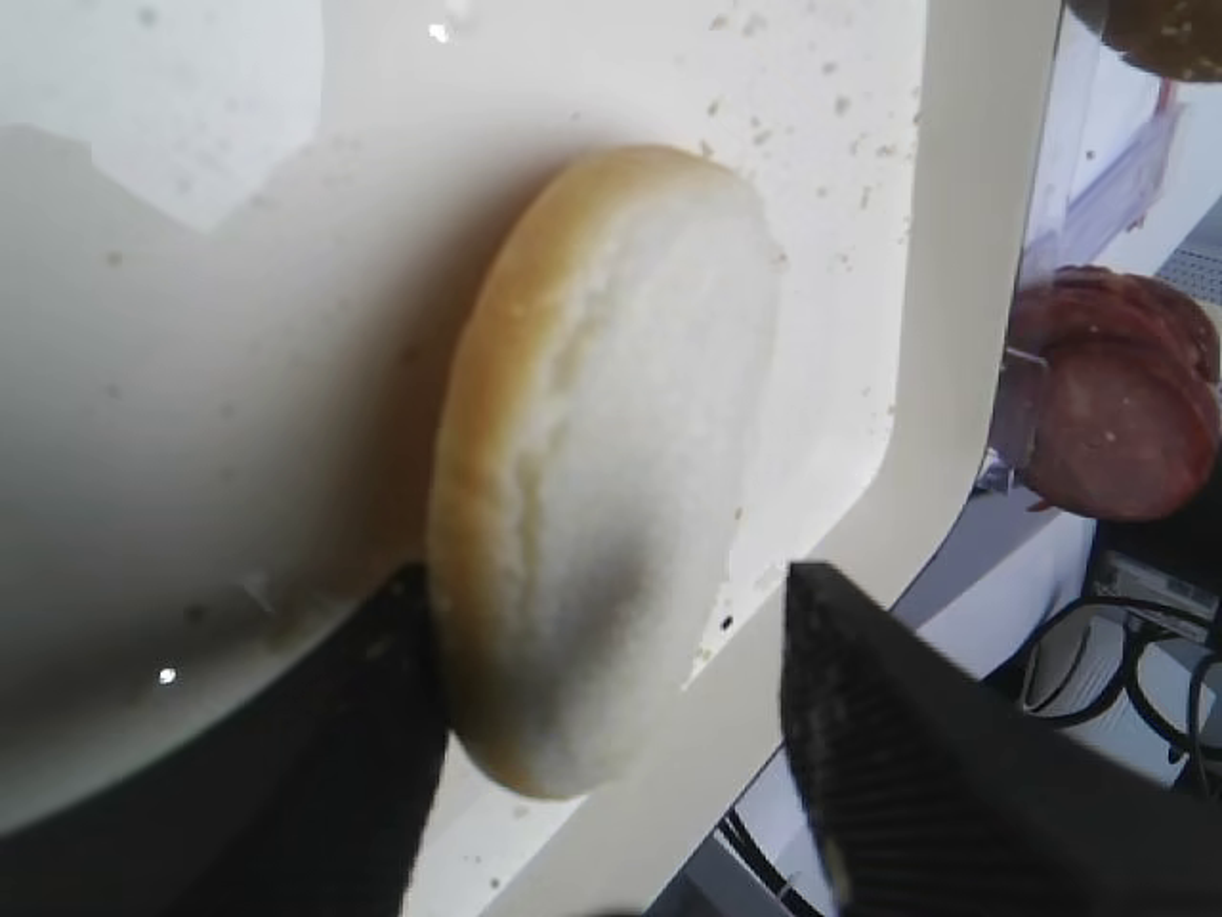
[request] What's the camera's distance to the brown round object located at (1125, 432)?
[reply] 24.4 cm.
